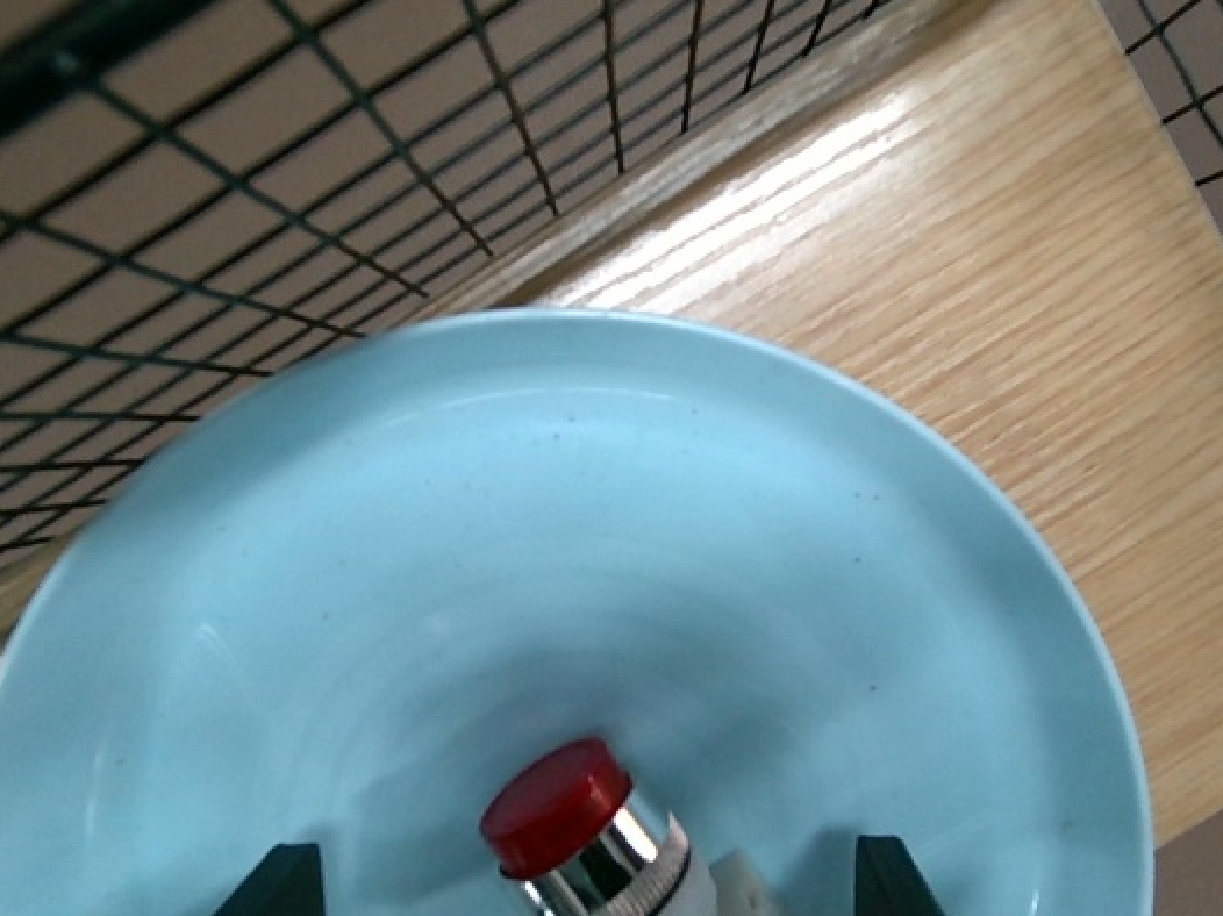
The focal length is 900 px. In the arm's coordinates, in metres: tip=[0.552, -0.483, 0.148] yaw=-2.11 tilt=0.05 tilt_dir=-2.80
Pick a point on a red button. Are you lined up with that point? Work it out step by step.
Red button: pixel (598, 870)
Where the gripper would land: (594, 859)
Gap right in the picture ≈ 0.002 m
Gap up in the picture ≈ 0.014 m
Picture right, in the arm's axes = (cos(yaw), sin(yaw)) = (cos(-2.11), sin(-2.11)) = (-0.513, -0.858)
Picture up, in the arm's axes = (-sin(yaw), cos(yaw)) = (0.858, -0.513)
Move = gap right · picture right + gap up · picture up = 0.002 · (-0.513, -0.858) + 0.014 · (0.858, -0.513) = (0.011, -0.009) m
Target = tip + move = (0.552, -0.483) + (0.011, -0.009) = (0.563, -0.492) m
Distance to move = √(0.011² + (-0.009)²) = 0.014 m
Lined up (within 0.02 m)? 0.014 < 0.02, so yes
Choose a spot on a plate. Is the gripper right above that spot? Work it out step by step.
Plate: pixel (366, 556)
Where the gripper would land: (594, 859)
Gap right in the picture ≈ -0.036 m
Gap up in the picture ≈ 0.058 m
Picture right, in the arm's axes = (cos(yaw), sin(yaw)) = (cos(-2.11), sin(-2.11)) = (-0.513, -0.858)
Picture up, in the arm's axes = (-sin(yaw), cos(yaw)) = (0.858, -0.513)
Move = gap right · picture right + gap up · picture up = -0.036 · (-0.513, -0.858) + 0.058 · (0.858, -0.513) = (0.068, 0.001) m
Target = tip + move = (0.552, -0.483) + (0.068, 0.001) = (0.620, -0.482) m
Distance to move = √(0.068² + 0.001²) = 0.068 m
Lined up (within 0.02 m)? 0.068 ≥ 0.02, so no
